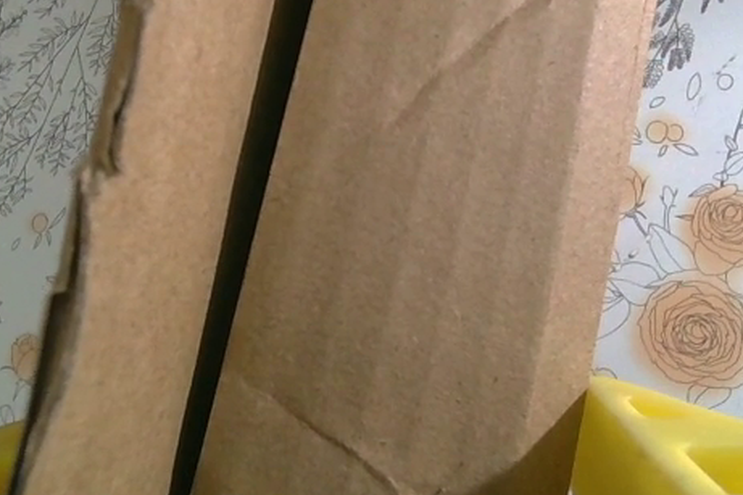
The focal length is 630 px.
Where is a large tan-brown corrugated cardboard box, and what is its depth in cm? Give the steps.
Pixel: (395, 421)
Edge pixels: (277, 156), (615, 218)
Apparent size = sqrt((615 - 277)**2 + (218 - 156)**2) = 344 px
Actual size ~ 4.5 cm
Depth = focal length * actual size / apparent size = 630 * 4.5 / 344 = 8.2 cm
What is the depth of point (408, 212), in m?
0.079
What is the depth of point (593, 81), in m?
0.080
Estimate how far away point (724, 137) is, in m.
0.234
